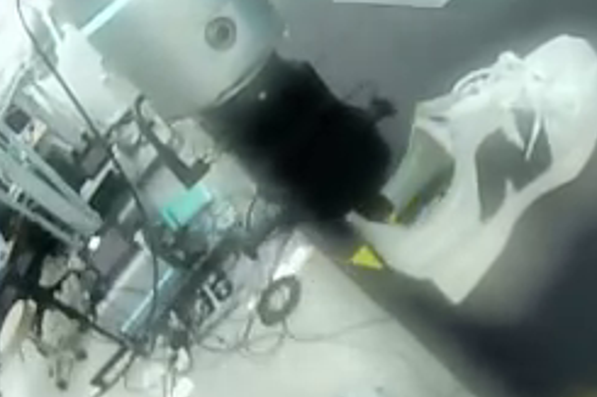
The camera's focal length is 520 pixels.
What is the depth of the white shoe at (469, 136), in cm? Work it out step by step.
Real span ≈ 12.0 cm
Edge pixels: (430, 101), (536, 198)
Span in the image = sqrt((536 - 430)^2 + (198 - 101)^2) = 144 px
Depth = focal length * real span / span in the image = 520 * 12.0 / 144 = 43.3 cm
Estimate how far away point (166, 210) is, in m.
2.49
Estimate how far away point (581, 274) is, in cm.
38.4
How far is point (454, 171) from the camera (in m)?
0.40
